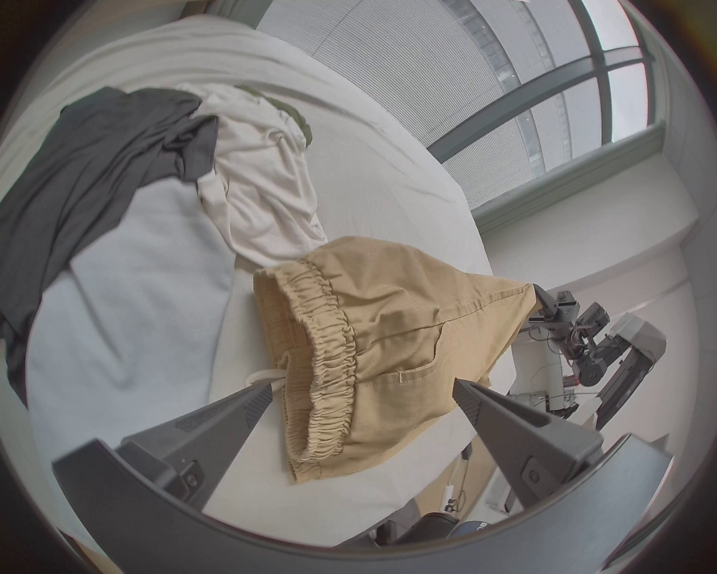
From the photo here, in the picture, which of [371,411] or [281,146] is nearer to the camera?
[371,411]

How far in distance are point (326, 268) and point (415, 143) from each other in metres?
1.073

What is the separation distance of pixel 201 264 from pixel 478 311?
1.047ft

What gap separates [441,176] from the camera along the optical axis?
91.9 centimetres

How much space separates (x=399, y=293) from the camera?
5.70 inches

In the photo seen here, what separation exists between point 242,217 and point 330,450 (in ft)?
0.665

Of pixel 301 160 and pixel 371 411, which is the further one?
pixel 301 160

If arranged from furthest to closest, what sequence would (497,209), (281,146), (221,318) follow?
(497,209), (281,146), (221,318)

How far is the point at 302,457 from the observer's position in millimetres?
99

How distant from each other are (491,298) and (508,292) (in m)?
0.047

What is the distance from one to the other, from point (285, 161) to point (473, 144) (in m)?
1.519

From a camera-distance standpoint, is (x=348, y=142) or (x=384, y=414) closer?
(x=384, y=414)

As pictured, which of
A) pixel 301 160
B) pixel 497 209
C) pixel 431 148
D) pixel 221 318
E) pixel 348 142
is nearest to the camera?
pixel 221 318

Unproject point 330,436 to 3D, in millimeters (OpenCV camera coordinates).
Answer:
(-18, 95, 105)

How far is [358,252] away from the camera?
5.60 inches

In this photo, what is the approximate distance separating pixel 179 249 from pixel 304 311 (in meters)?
0.124

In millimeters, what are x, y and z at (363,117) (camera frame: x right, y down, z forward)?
(17, -549, 503)

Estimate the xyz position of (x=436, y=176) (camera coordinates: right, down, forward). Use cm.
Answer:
(38.8, -54.4, 83.6)

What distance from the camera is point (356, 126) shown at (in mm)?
441

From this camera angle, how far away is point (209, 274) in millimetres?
143

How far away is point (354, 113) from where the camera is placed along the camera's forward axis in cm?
47.1

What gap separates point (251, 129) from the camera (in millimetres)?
157

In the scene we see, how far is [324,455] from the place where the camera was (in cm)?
10.2
